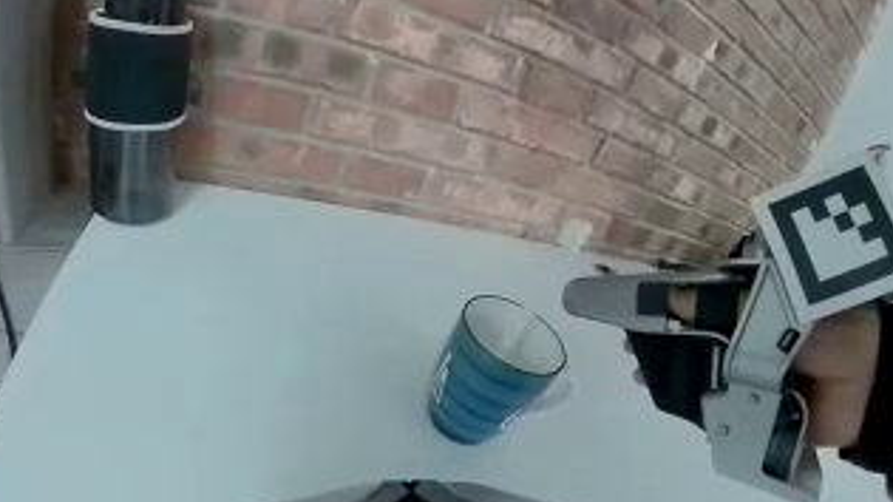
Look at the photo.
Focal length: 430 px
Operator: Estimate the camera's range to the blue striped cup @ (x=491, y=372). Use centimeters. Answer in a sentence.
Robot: The blue striped cup @ (x=491, y=372) appears at a camera distance of 25.1 centimeters.
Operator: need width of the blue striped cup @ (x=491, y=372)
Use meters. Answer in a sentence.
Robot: Side to side, the width of the blue striped cup @ (x=491, y=372) is about 0.070 meters.
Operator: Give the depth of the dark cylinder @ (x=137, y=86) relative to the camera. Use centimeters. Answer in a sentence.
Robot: The dark cylinder @ (x=137, y=86) has a depth from the camera of 29.6 centimeters.
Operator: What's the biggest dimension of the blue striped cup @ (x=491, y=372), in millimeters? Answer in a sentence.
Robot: The span of the blue striped cup @ (x=491, y=372) along its longest direction is 106 millimeters.
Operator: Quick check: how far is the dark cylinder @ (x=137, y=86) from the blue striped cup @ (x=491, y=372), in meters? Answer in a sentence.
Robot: The vector from the dark cylinder @ (x=137, y=86) to the blue striped cup @ (x=491, y=372) has a length of 0.346 meters.
